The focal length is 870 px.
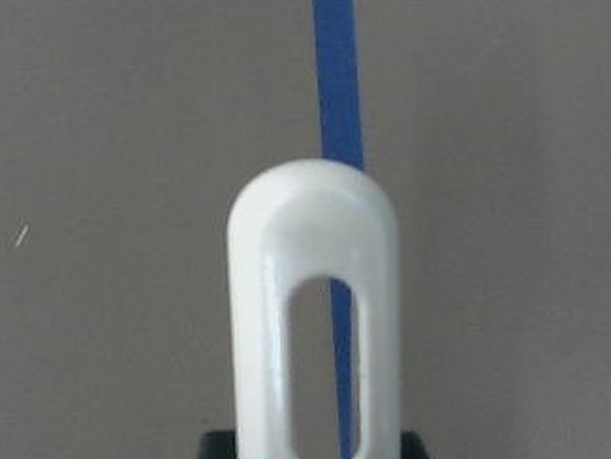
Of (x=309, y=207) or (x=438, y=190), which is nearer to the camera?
(x=309, y=207)

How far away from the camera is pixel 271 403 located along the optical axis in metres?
0.133

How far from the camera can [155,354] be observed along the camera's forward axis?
20.0cm

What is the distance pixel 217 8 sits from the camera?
20.9 centimetres

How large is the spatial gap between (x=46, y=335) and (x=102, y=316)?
0.53 inches

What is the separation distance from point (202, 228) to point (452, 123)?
6.5 cm

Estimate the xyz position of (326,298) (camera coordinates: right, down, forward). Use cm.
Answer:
(0.5, 1.6, 20.4)

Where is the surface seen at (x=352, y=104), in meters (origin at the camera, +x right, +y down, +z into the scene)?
(0.011, -0.030, 0.209)

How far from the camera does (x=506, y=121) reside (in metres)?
0.212

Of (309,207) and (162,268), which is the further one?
(162,268)

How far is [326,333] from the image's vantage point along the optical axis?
203 mm

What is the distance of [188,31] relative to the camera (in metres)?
0.208

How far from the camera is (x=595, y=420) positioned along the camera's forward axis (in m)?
0.207

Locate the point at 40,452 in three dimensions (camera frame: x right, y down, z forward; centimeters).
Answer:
(-6.0, 5.0, 19.6)

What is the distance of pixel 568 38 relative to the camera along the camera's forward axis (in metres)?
0.215

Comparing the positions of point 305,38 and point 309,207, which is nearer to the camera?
point 309,207

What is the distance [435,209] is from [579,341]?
0.045m

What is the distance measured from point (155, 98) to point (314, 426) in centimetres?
8.5

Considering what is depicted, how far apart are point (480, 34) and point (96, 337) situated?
11.6 centimetres

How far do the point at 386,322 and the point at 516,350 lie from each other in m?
0.078

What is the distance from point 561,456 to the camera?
0.206 meters
